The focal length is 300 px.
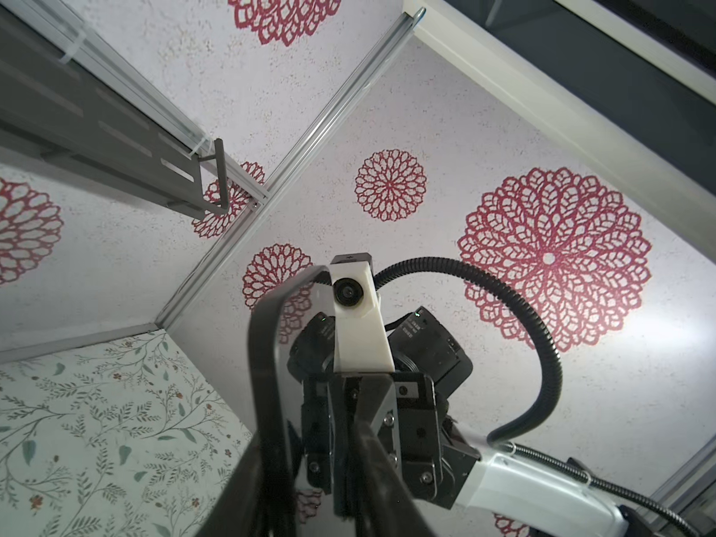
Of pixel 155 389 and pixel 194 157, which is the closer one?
pixel 194 157

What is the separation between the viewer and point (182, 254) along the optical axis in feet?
2.09

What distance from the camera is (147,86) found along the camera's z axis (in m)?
0.31

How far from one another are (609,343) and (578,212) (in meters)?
0.26

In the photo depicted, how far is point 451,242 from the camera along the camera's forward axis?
714mm

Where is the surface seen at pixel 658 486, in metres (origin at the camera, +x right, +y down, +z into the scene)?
(0.600, 0.411, 0.695)

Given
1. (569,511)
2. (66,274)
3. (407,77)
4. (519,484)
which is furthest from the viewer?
(407,77)

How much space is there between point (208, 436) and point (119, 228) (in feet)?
1.30

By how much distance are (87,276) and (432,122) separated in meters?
0.75

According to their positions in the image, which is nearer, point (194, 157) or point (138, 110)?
point (138, 110)

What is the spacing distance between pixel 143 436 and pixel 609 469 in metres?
0.91

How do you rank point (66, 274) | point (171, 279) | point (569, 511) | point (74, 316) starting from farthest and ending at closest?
1. point (171, 279)
2. point (74, 316)
3. point (66, 274)
4. point (569, 511)

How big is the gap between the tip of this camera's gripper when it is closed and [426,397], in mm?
102

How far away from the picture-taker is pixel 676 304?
689 mm

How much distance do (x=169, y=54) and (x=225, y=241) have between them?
1.440 ft

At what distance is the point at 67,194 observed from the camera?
346 mm

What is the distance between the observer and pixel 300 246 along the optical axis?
737 mm

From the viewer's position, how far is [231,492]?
6.2 centimetres

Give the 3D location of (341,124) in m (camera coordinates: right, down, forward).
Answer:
(-0.046, -0.324, 0.720)

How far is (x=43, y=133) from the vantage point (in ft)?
0.62

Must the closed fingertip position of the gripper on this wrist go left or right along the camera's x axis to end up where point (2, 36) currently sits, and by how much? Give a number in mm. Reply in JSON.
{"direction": "left", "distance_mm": 244}

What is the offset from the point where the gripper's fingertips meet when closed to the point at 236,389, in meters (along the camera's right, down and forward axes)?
(-0.307, 0.245, 0.653)

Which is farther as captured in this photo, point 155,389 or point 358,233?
point 358,233

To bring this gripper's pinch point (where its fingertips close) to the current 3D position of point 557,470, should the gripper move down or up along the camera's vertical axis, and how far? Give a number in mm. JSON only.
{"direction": "down", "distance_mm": 151}

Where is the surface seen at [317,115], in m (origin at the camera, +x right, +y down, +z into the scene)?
(-0.101, -0.342, 0.705)

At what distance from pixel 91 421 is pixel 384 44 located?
888mm

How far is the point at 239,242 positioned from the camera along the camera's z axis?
0.72 m
